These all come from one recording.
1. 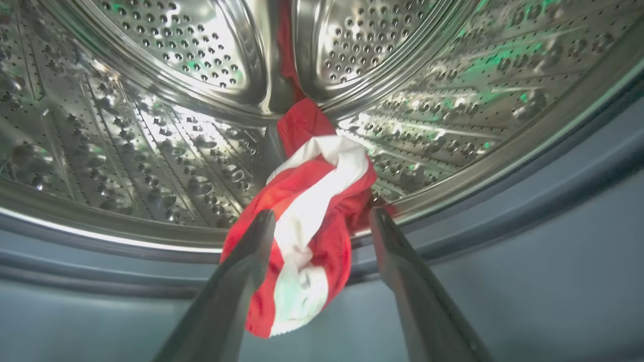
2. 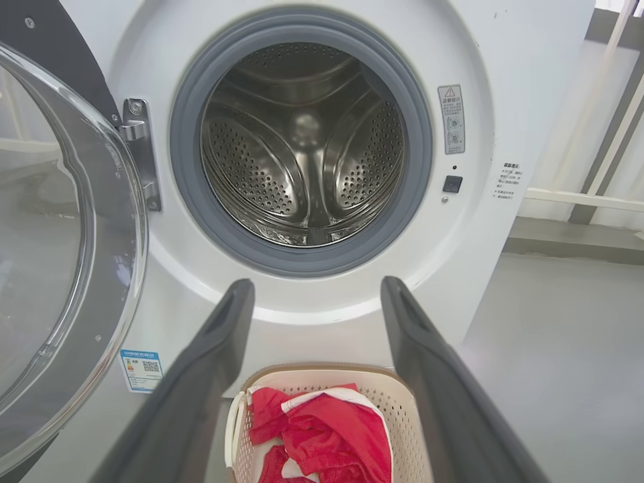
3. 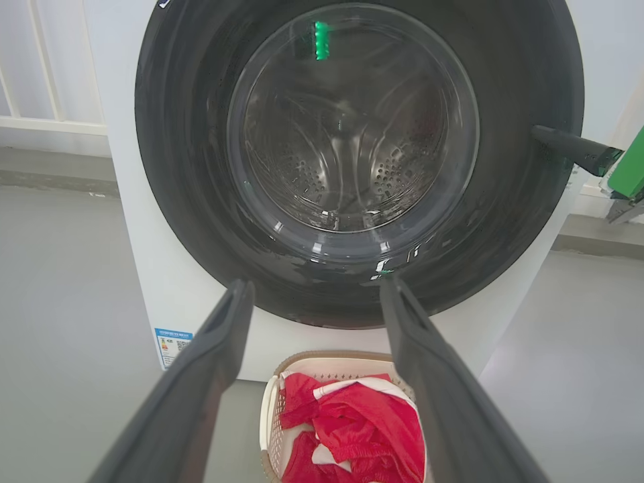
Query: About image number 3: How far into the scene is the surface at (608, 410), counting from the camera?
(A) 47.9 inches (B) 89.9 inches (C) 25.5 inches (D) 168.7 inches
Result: C
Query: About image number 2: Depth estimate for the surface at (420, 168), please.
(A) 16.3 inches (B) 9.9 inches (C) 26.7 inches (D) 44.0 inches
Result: A
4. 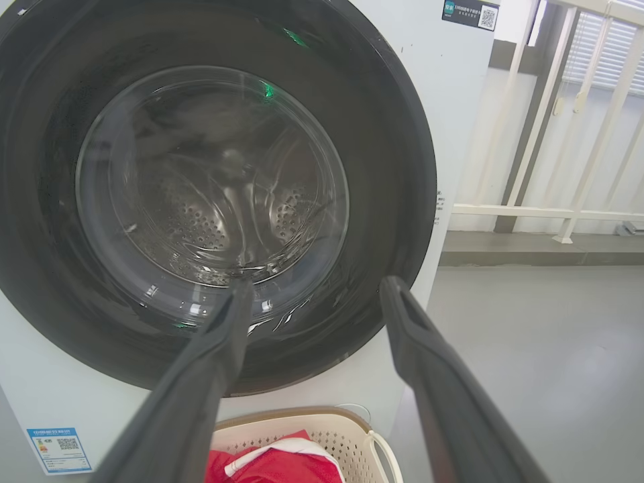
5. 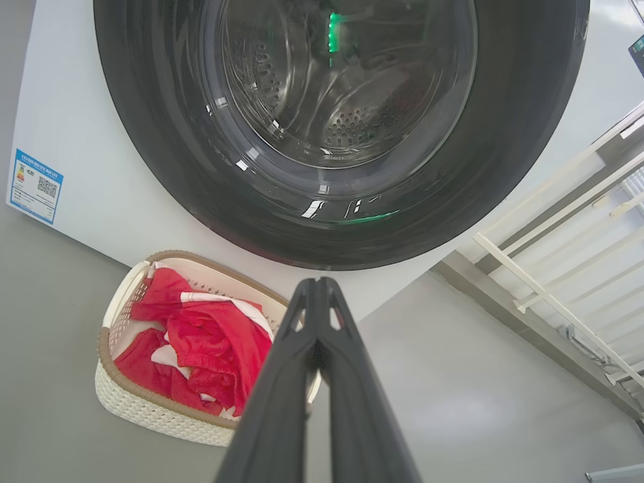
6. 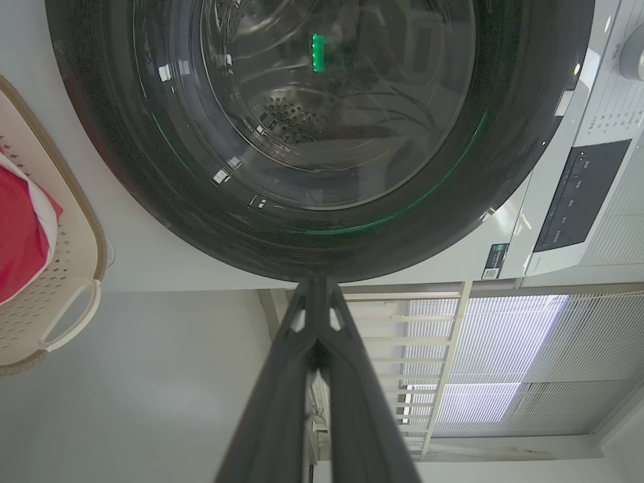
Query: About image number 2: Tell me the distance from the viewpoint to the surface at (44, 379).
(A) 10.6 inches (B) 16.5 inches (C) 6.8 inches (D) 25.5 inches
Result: A
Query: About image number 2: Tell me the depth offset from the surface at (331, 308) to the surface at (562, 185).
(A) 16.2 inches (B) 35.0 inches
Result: B
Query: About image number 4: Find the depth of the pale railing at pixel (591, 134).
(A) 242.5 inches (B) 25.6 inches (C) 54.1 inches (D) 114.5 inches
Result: C
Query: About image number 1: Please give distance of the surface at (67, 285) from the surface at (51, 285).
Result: 0.3 inches.
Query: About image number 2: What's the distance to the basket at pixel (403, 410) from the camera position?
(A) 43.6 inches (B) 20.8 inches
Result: B
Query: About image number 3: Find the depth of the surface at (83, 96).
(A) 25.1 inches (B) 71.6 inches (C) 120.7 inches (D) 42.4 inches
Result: D
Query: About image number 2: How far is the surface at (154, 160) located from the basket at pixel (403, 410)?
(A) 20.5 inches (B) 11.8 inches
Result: A
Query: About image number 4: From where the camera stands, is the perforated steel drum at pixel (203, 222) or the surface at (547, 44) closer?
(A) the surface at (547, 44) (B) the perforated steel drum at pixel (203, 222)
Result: B
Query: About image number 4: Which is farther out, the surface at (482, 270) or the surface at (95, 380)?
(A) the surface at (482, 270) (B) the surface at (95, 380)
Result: A
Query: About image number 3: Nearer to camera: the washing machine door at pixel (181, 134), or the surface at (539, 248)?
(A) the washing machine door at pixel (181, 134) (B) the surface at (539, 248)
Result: A
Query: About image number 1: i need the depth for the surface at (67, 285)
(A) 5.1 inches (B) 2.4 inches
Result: A
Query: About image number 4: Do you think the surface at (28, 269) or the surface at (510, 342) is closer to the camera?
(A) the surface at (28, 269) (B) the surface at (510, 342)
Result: A
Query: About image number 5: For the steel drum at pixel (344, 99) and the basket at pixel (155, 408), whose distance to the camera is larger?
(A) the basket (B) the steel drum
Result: B
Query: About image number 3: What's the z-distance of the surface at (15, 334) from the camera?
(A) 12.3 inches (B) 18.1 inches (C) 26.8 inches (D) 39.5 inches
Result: C
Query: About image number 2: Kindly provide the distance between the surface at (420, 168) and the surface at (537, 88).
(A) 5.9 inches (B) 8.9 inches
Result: A
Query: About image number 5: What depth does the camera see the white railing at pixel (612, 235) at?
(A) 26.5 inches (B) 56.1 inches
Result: B
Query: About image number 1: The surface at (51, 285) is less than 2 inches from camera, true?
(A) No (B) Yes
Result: A
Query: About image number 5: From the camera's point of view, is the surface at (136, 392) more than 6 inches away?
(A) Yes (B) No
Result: A
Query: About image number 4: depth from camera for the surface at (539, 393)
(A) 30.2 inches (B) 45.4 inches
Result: A
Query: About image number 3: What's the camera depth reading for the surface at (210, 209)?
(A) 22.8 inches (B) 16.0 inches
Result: B
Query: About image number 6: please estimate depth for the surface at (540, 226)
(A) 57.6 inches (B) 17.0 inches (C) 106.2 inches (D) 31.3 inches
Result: B
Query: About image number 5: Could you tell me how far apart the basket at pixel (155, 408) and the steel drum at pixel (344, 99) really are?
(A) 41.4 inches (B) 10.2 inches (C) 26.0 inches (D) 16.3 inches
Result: D
